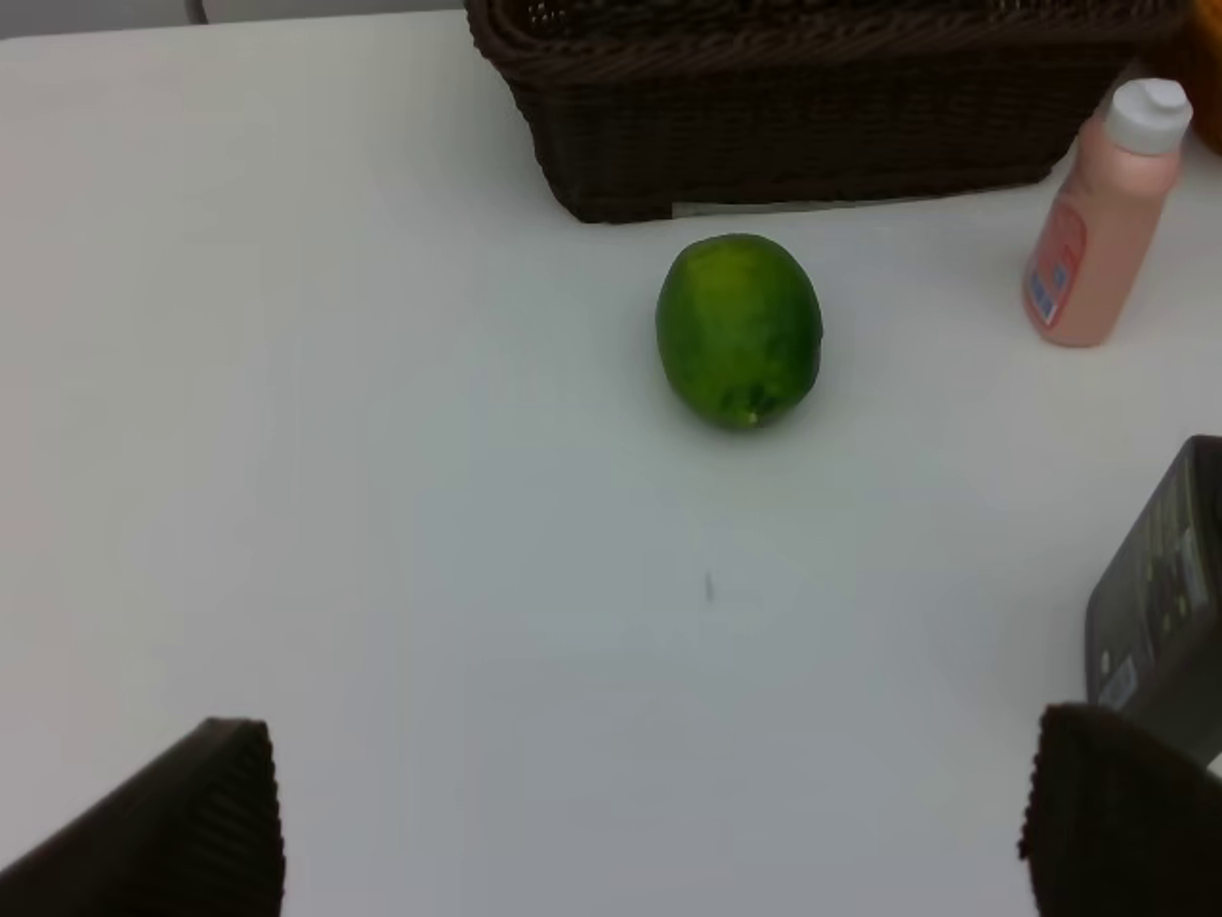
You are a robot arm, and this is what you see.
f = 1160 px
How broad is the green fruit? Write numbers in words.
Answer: Sixty-one millimetres.
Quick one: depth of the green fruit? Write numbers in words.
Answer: Four hundred eighteen millimetres.
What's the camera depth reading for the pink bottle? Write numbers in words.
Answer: Four hundred twenty-seven millimetres.
